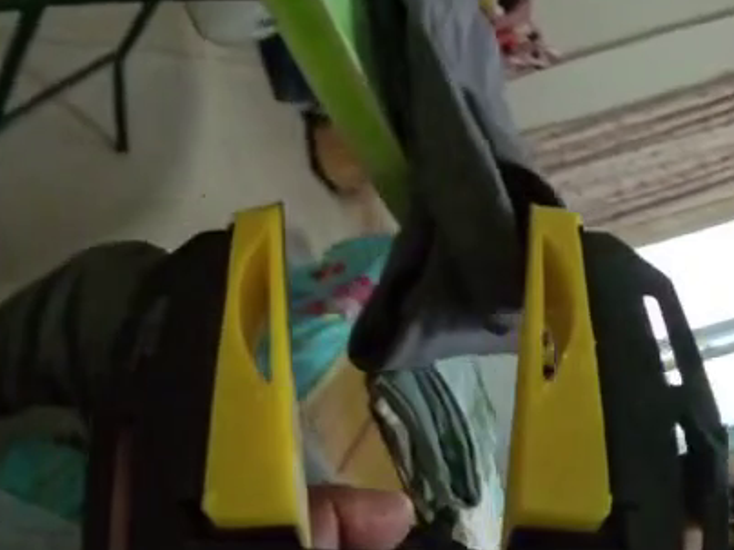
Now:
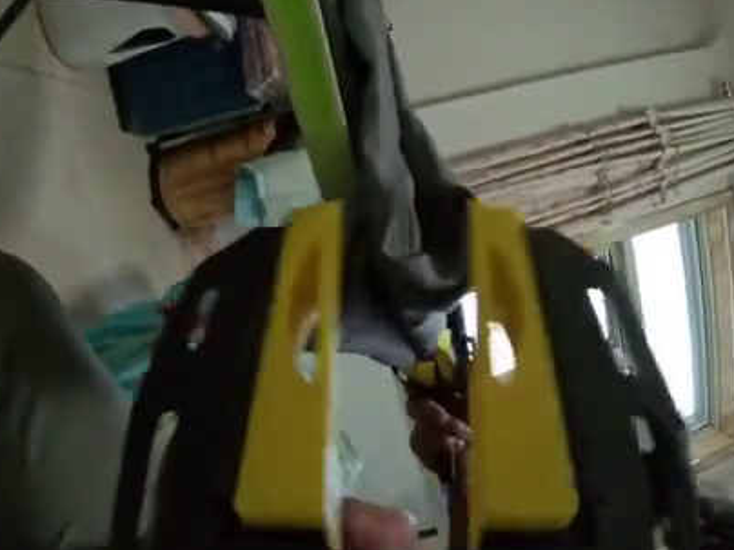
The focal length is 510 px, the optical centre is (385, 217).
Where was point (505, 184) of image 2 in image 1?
[670, 137]
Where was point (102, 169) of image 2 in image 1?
[260, 139]
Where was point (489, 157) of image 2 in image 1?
[652, 108]
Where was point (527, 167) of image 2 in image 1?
[693, 119]
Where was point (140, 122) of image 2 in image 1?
[294, 90]
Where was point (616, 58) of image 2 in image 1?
out of view
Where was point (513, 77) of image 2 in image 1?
[673, 21]
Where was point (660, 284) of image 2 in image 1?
out of view
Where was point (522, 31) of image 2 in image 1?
out of view
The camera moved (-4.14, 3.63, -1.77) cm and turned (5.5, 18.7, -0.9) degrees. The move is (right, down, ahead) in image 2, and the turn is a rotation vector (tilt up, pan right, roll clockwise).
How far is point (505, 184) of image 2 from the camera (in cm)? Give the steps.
Same point in image 1: (670, 137)
Lens distortion: too large to triangulate
Depth by eye ~ 254.8 cm
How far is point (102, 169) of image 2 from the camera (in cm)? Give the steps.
Same point in image 1: (260, 139)
Lens distortion: too large to triangulate
Depth by eye ~ 178.9 cm
